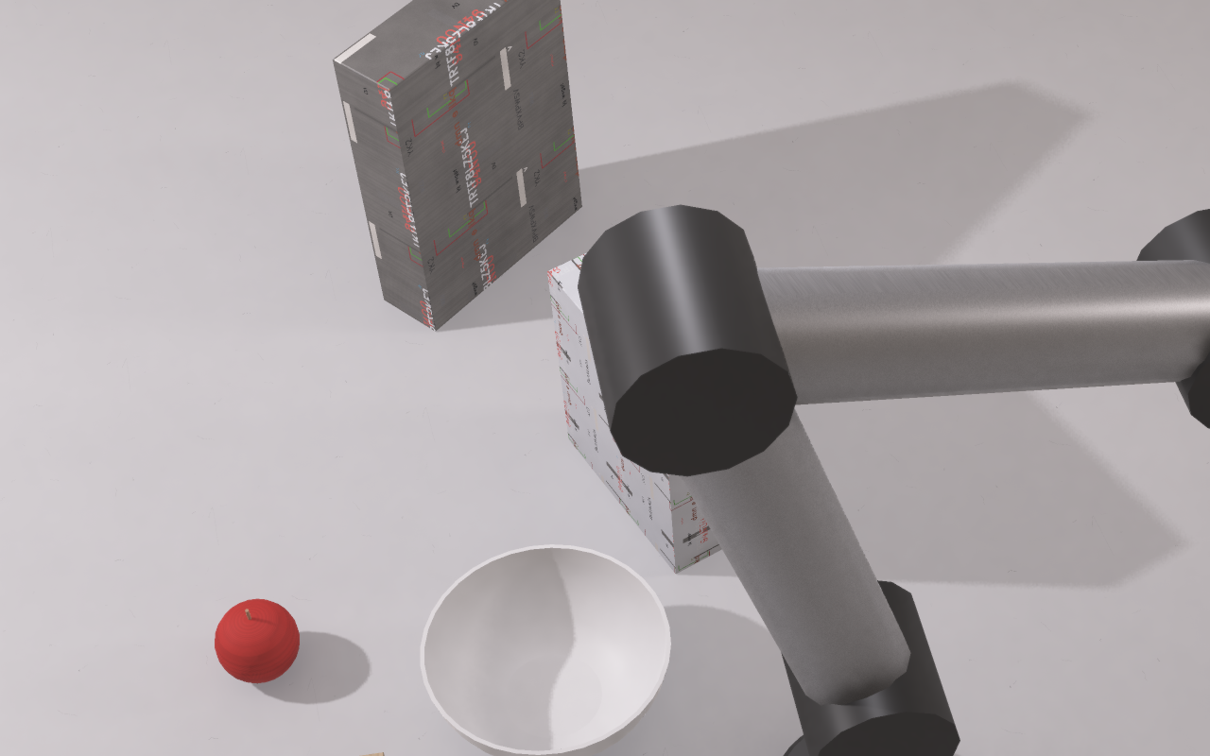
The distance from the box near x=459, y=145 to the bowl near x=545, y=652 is forty-one centimetres.
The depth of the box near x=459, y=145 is one hundred sixty-two centimetres.
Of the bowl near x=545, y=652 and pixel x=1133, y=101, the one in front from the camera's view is the bowl near x=545, y=652.
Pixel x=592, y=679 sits one hundred forty-seven centimetres from the camera.
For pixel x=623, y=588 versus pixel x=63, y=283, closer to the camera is pixel x=623, y=588.
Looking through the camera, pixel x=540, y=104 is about one hundred sixty-eight centimetres away.
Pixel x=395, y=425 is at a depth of one hundred sixty-five centimetres.
